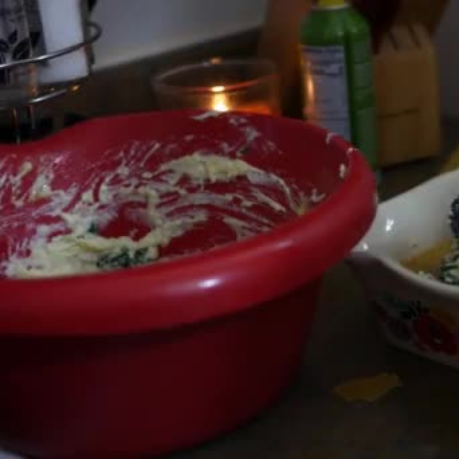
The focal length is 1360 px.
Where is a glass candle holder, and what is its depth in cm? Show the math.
Pixel: (220, 86)
Edge pixels: (152, 86), (278, 86)
Apparent span = 278 − 152 = 126 px
True span ≈ 11.2 cm
Depth = focal length × true span ÷ apparent span = 1360 × 11.2 ÷ 126 = 120.9 cm
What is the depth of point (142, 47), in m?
1.289
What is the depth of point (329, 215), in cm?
84.7
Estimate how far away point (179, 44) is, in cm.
132.1
